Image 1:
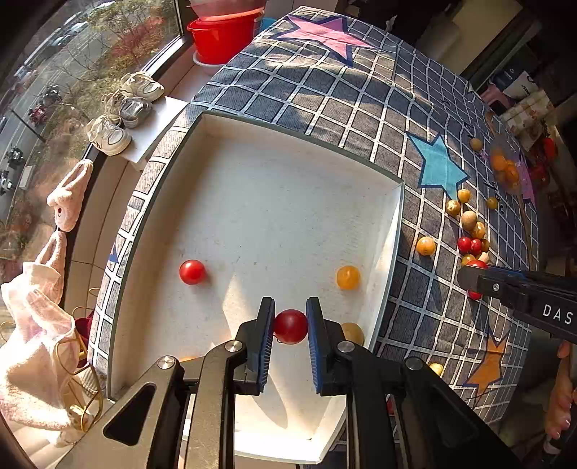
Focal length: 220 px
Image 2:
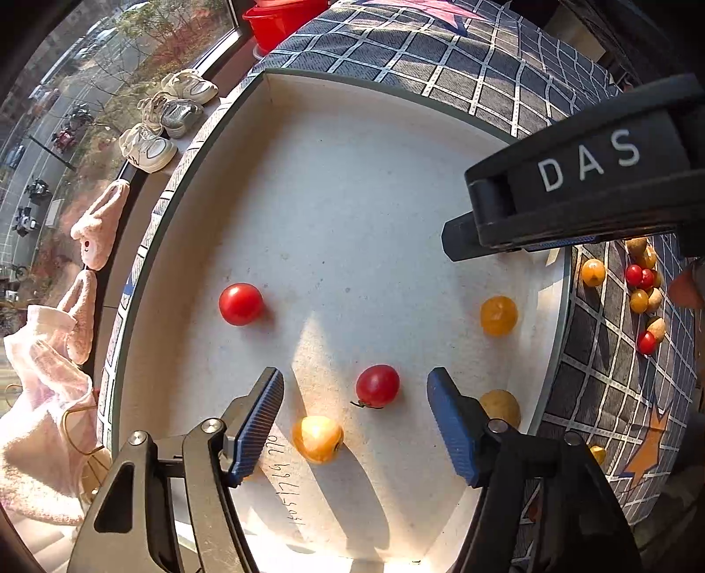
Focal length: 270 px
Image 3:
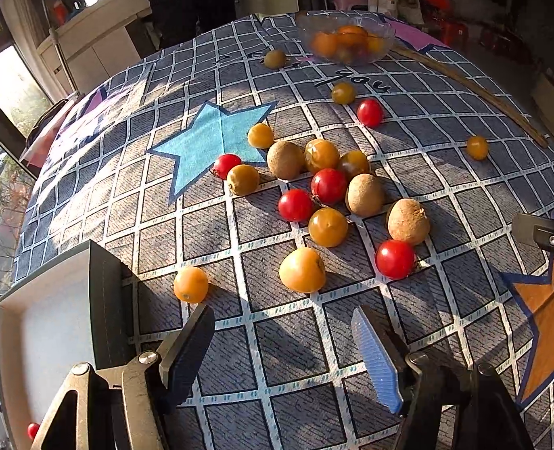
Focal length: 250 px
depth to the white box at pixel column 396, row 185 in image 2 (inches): 6
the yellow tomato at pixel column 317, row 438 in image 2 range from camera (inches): 4
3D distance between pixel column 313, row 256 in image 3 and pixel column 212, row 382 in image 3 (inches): 4
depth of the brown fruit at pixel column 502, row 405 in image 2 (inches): 5
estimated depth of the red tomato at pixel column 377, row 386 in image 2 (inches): 5
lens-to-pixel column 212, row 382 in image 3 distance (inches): 5
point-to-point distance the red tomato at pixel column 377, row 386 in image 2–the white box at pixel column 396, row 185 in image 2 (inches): 4
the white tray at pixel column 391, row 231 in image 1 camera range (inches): 8
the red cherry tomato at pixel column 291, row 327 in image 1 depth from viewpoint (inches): 4
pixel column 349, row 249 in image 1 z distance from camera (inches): 8
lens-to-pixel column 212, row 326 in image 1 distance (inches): 7
